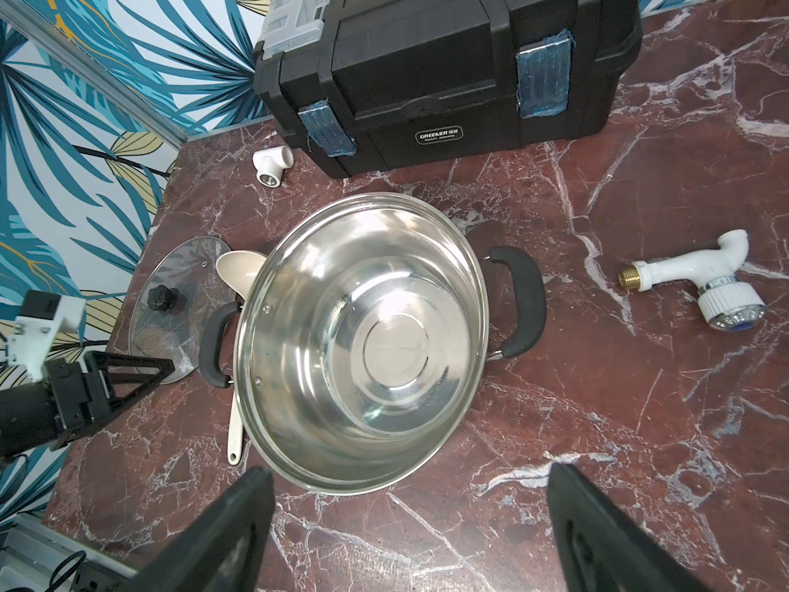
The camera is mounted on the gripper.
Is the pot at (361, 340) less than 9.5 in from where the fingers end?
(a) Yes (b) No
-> (b)
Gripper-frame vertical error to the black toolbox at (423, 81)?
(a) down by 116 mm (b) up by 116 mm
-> (b)
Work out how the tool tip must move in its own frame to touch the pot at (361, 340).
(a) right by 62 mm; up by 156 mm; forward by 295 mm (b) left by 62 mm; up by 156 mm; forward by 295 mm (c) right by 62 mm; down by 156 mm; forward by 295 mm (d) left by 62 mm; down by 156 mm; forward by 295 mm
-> (d)
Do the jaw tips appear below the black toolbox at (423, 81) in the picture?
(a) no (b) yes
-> (b)
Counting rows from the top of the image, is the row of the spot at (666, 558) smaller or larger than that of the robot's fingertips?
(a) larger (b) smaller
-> (a)
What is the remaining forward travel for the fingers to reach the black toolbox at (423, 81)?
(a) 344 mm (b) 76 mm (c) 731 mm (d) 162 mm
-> (a)
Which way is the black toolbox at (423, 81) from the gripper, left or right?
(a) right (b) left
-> (a)
